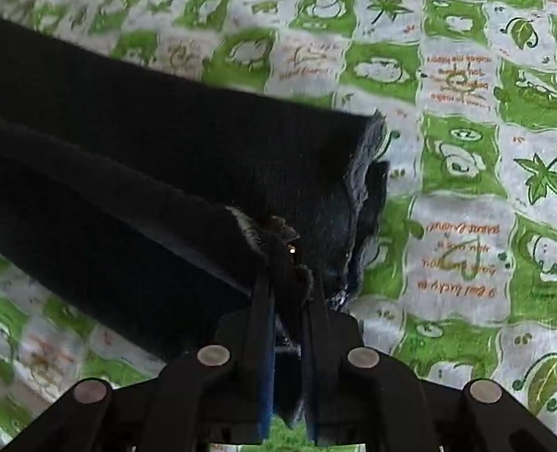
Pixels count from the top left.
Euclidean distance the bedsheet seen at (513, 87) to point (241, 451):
20 centimetres
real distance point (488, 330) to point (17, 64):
30 centimetres
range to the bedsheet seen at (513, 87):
17 centimetres
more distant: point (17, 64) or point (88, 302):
point (17, 64)
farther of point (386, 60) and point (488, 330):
point (386, 60)
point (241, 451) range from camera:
13 centimetres
